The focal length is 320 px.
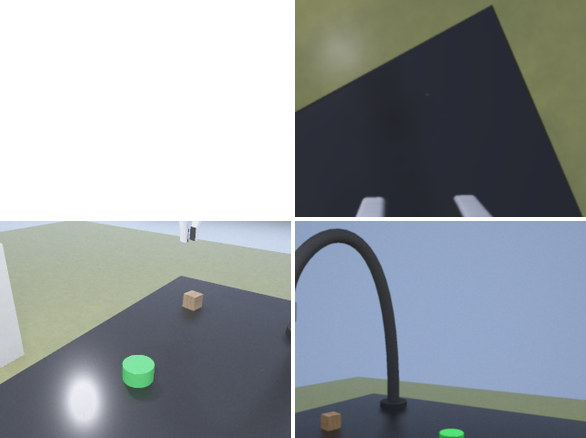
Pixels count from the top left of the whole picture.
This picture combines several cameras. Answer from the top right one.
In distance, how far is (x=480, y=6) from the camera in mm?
1013

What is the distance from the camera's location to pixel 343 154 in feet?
0.837

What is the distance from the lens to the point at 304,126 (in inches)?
9.74

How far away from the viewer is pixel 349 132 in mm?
255

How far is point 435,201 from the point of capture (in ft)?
0.899

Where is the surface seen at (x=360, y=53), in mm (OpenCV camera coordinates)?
(-239, -165, 957)

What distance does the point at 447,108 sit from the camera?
0.268 metres

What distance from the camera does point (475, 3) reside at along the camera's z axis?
3.309 feet

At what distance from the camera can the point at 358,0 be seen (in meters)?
0.943

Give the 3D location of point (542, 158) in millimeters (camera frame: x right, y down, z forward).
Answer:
(86, 44, 288)

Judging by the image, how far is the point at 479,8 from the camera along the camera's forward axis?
1.012m
